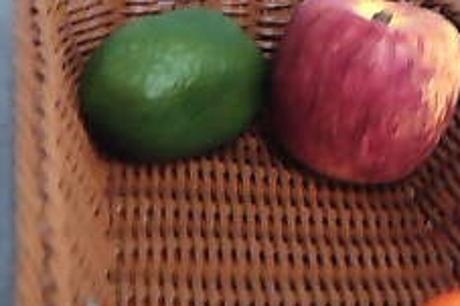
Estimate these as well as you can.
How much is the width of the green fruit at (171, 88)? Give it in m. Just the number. 0.073
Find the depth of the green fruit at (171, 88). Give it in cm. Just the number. 33.6
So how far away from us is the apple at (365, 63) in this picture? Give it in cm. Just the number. 33.2
